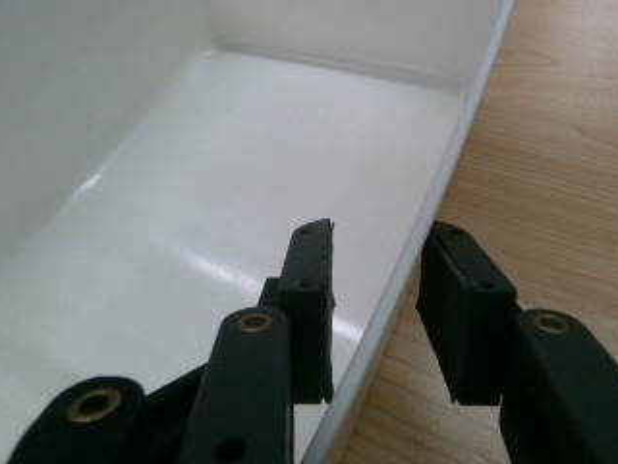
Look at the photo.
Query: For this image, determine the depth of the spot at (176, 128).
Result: I'd estimate 0.247 meters.
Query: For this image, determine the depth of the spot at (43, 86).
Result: I'd estimate 0.204 meters.
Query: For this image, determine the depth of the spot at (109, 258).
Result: I'd estimate 0.206 meters.
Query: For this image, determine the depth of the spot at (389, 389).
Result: I'd estimate 0.150 meters.
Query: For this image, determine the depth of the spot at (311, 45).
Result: I'd estimate 0.253 meters.
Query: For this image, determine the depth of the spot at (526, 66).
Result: I'd estimate 0.226 meters.
